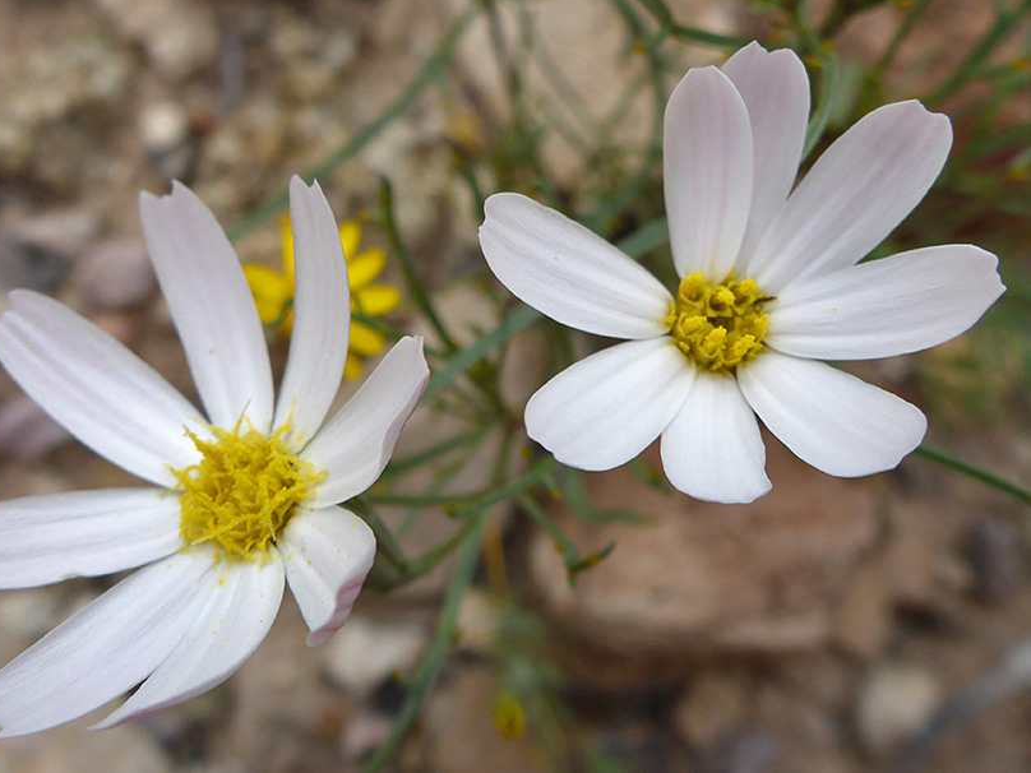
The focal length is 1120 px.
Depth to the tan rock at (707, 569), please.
10.4 centimetres.
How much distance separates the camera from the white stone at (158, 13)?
12.2 centimetres.
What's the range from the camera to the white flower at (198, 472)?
7.3 centimetres.
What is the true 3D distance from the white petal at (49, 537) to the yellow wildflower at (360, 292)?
3.2 centimetres.
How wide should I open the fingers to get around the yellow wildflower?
1.2 centimetres.
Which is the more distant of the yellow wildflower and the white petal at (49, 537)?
The yellow wildflower.
